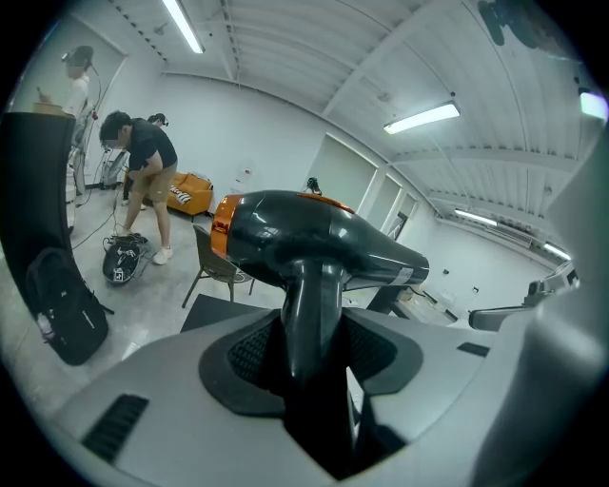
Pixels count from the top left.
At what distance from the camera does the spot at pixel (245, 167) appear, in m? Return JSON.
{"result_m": 2.250}

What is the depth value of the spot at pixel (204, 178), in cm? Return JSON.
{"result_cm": 226.4}

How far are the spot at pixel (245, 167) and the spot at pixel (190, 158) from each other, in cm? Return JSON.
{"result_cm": 119.7}

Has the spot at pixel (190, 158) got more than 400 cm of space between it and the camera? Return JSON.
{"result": false}

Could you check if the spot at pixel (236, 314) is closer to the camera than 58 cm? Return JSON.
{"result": true}

